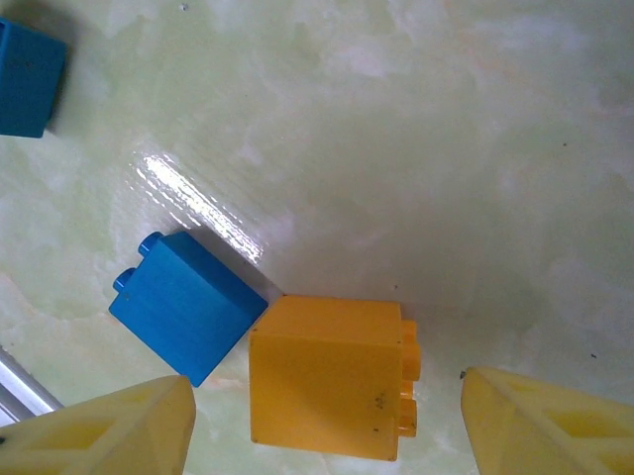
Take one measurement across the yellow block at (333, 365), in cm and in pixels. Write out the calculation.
Physical span: about 4.2 cm
Endpoints: (328, 453), (338, 298)
Span in the image = sqrt((338 - 328)^2 + (453 - 298)^2) = 155 px
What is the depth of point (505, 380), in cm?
8.1
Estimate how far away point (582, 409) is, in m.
0.069
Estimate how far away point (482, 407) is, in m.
0.082
